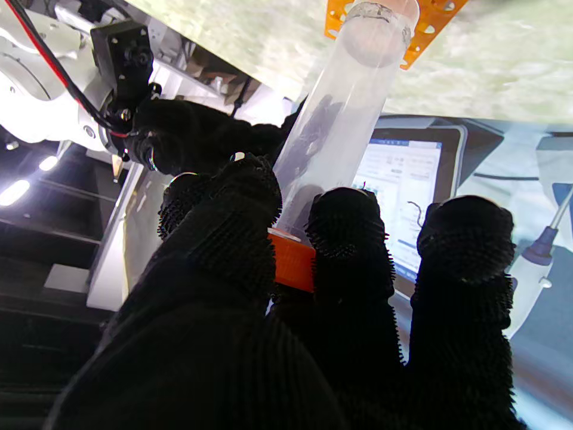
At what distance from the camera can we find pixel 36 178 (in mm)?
4198

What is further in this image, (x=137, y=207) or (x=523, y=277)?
(x=137, y=207)

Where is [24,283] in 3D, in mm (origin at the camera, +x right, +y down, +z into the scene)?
(-2452, 645, 3027)

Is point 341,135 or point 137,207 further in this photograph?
point 137,207

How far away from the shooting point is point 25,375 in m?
2.38

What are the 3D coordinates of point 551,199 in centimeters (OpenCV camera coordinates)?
(43.9, -2.5, 53.4)

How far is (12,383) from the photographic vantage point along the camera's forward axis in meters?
2.31

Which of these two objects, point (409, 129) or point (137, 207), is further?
point (137, 207)

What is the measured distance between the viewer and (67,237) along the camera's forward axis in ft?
11.74

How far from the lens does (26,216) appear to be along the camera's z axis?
3770mm

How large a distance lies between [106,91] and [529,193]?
2.121 ft

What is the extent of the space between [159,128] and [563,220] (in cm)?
60.2

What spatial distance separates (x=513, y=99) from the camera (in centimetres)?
42.4

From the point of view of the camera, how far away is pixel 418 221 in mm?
708

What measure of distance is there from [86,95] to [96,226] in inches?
175.51

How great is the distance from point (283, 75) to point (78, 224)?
164.31 inches

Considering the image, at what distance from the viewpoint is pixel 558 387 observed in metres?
0.45
